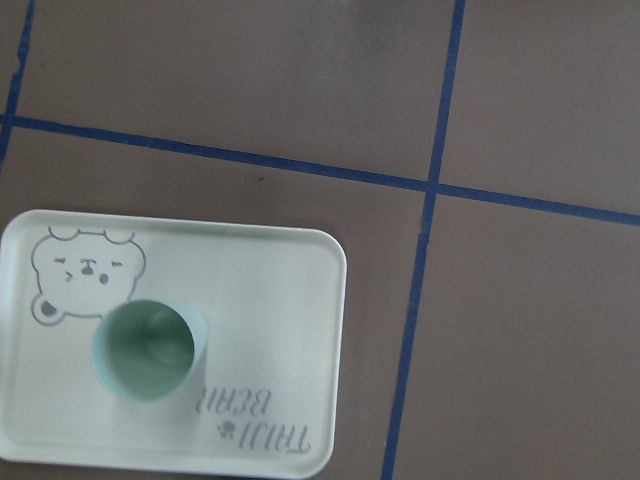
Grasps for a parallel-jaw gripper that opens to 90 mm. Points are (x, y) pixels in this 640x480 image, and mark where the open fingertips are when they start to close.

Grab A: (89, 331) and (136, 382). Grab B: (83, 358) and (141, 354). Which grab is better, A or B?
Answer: B

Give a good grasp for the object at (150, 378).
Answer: [[96, 313], [162, 406]]

